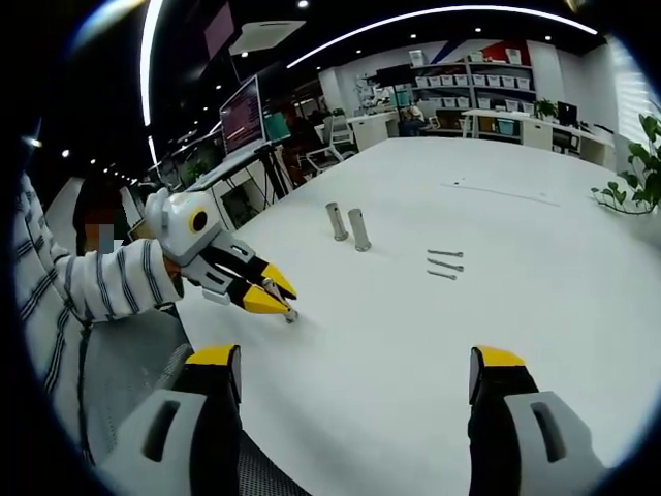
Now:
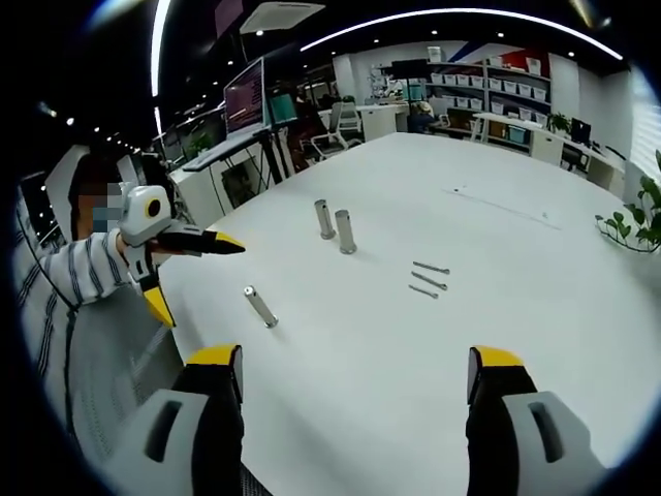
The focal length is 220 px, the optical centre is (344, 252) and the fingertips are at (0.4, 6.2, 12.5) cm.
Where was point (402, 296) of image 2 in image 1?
[421, 282]
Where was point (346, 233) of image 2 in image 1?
[360, 230]
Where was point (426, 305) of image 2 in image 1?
[442, 289]
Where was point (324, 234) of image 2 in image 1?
[338, 236]
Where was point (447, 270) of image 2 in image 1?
[460, 253]
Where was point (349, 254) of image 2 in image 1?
[364, 251]
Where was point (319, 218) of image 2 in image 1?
[332, 221]
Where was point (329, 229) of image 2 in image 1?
[342, 231]
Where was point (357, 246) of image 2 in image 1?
[371, 243]
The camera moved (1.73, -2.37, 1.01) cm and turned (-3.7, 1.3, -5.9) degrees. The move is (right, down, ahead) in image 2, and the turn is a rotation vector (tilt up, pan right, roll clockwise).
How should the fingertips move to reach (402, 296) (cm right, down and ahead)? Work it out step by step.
Match in image 1: (421, 282)
Lens distortion: small
Without the rotation = (421, 282) rotated by (3.7, -1.3, 5.9) degrees = (412, 275)
Parallax in y = 275 − 296 = -21 px
Pixels from centre = 275 − 252 = 23 px
Depth = (focal length × move down − pixels from centre × move ahead) / parallax = (220 × (-2.37) − 23 × 1.01) / (-21) = (-521.4 − 23.23) / (-21) = -544.63 / (-21) = 25.9 cm
Right of the camera ≈ 7.2 cm
Down from the camera ≈ 5.4 cm
From the fingertips = (right, down, depth) − fingertips = (7.2, 5.4, 25.9) − (0.4, 6.2, 12.5) = (6.8, -0.8, 13.4) cm
Would closing now pinch that exact spot? no
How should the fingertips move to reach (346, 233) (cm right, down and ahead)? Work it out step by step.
Match in image 1: (360, 230)
Lens distortion: small
Without the rotation = (360, 230) rotated by (3.7, -1.3, 5.9) degrees = (358, 217)
Parallax in y = 217 − 233 = -16 px
Pixels from centre = 217 − 252 = -35 px
Depth = (focal length × move down − pixels from centre × move ahead) / parallax = (220 × (-2.37) − (-35) × 1.01) / (-16) = (-521.4 − (-35.35)) / (-16) = -486.05 / (-16) = 30.4 cm
Right of the camera ≈ 0.3 cm
Down from the camera ≈ -2.8 cm
From the fingertips = (right, down, depth) − fingertips = (0.3, -2.8, 30.4) − (0.4, 6.2, 12.5) = (-0.1, -9.0, 17.9) cm
Would closing now pinch that exact spot? no
